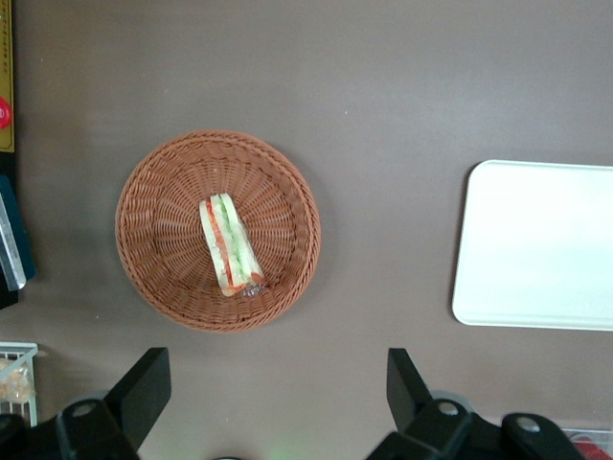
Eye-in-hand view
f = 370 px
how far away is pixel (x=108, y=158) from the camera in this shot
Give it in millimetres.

~561 mm.

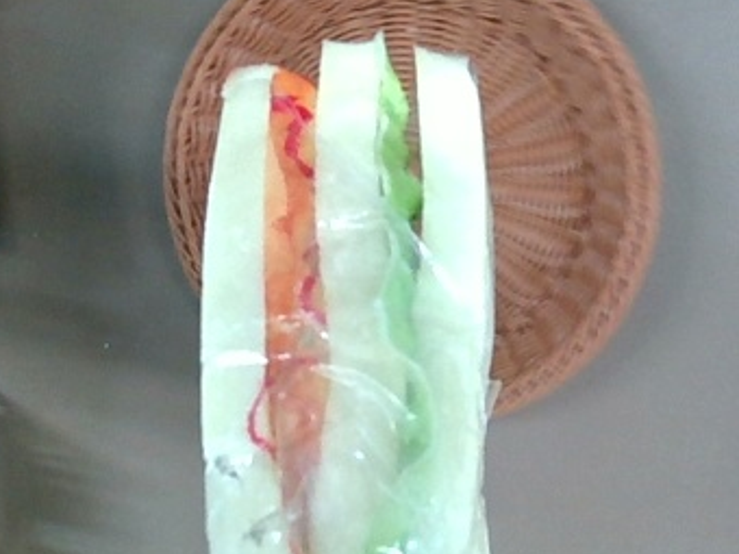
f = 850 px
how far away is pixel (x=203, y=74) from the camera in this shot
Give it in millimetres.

~504 mm.

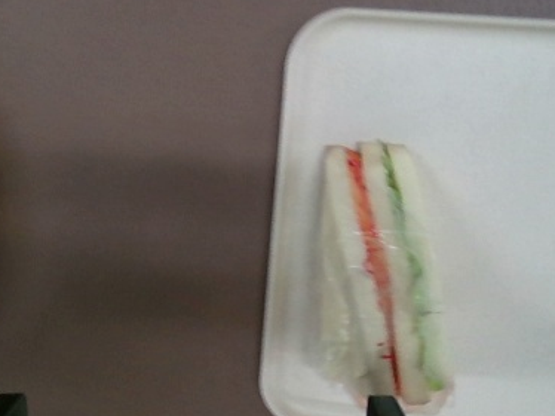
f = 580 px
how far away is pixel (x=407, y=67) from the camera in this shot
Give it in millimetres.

~333 mm.

